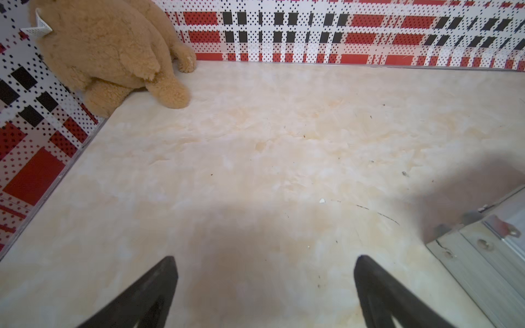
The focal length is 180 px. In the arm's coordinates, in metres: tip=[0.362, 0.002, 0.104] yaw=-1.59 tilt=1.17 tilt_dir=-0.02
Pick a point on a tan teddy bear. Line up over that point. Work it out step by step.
Tan teddy bear: pixel (112, 41)
Spot straight below the gripper: (262, 292)
Offset right in the picture: about -0.184 m
Offset up in the picture: about 0.227 m
Picture right, in the arm's axes = (cos(yaw), sin(yaw)) = (cos(-1.59), sin(-1.59)) = (-0.019, -1.000)
Picture up, in the arm's axes = (-sin(yaw), cos(yaw)) = (1.000, -0.019)
Move = offset right * picture right + offset up * picture up = -0.184 * (-0.019, -1.000) + 0.227 * (1.000, -0.019) = (0.230, 0.180) m
Target = tip + move = (0.362, 0.002) + (0.230, 0.180) = (0.592, 0.182) m
Length of the move = sqrt(0.230^2 + 0.180^2) = 0.292 m
Lined up already (within 0.02 m)? 0.292 >= 0.02, so no
